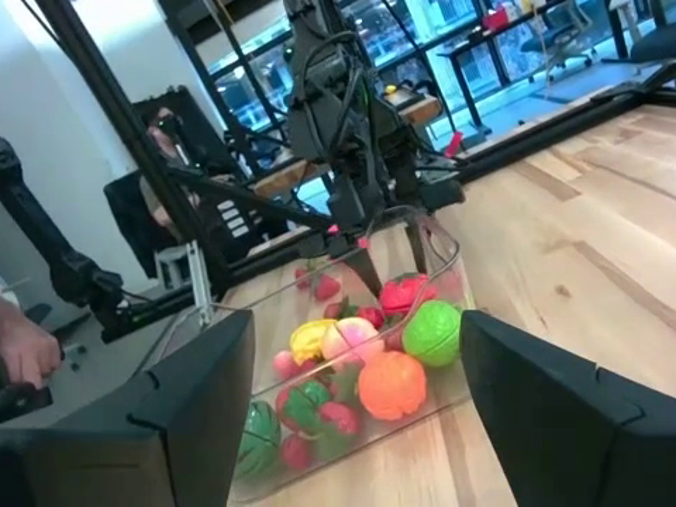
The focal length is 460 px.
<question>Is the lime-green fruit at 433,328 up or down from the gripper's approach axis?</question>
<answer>down</answer>
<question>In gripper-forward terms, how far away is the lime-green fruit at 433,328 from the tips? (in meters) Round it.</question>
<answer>0.17 meters</answer>
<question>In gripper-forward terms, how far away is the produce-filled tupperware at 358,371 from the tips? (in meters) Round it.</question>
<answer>0.16 meters</answer>
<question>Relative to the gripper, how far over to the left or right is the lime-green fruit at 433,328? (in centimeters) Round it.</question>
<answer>right by 6 centimeters</answer>
